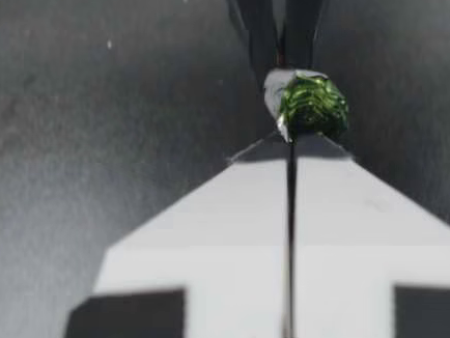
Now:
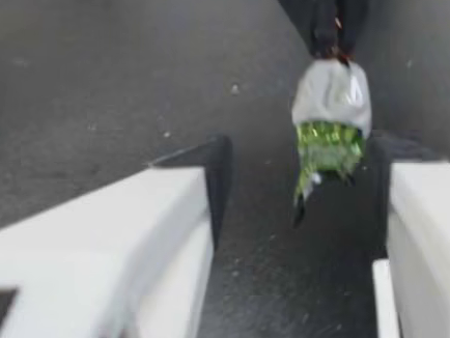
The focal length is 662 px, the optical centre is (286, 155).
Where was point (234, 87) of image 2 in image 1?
out of view
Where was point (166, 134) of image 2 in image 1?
[109, 44]
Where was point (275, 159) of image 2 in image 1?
[227, 77]
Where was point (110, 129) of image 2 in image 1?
[46, 35]
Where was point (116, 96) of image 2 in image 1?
out of view
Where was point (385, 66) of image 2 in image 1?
out of view
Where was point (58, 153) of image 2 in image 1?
out of view
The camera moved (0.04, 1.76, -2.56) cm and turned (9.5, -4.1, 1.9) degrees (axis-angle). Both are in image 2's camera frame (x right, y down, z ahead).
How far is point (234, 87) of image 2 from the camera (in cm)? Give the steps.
In image 1: out of view, so can't triangulate
Depth ≈ 46.7 cm
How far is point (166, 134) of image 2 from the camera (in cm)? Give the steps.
In image 1: (109, 44)
Lens distortion: small
Corrected for the turn = (109, 44) rotated by (-9.5, 4.1, -1.9) degrees = (159, 161)
Parallax in y = 161 - 134 = 27 px
Pixels from centre = 161 - 155 = 6 px
Depth = (focal length · move down - pixels from centre · move ahead) / parallax = (662 · 1.76 - 6 · (-2.56)) / 27 = (1165.12 - (-15.36)) / 27 = 1180.48 / 27 = 43.7 cm
